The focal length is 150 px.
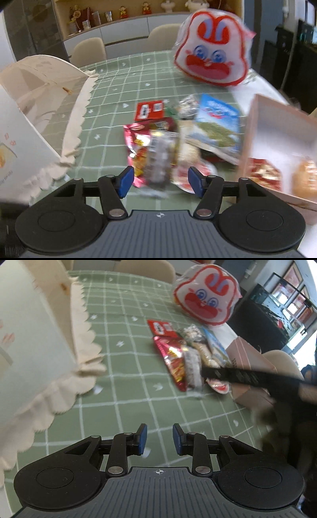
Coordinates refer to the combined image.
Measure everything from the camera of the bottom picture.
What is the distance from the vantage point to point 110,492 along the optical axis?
4.5 centimetres

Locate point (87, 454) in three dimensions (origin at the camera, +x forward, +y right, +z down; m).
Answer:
(0.068, -0.038, 0.034)

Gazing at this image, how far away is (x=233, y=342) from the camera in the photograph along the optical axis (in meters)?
0.393

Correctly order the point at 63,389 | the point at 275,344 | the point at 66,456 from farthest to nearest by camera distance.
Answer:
the point at 275,344
the point at 63,389
the point at 66,456

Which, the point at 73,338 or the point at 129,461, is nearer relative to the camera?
the point at 129,461

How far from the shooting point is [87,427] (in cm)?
16.9

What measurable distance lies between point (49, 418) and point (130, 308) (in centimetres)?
33.7

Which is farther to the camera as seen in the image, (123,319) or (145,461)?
(123,319)

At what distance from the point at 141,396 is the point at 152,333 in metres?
0.173

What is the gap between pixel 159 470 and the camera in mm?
61

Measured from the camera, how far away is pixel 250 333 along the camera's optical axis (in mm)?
1811

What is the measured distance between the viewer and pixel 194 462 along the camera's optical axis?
0.066 m

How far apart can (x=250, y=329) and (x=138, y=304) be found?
213.2 centimetres

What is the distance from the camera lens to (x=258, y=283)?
143.8 cm

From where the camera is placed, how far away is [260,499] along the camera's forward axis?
0.035 m

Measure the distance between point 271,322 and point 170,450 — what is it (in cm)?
223.6

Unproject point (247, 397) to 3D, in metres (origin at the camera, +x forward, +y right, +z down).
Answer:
(0.284, 0.196, 0.013)
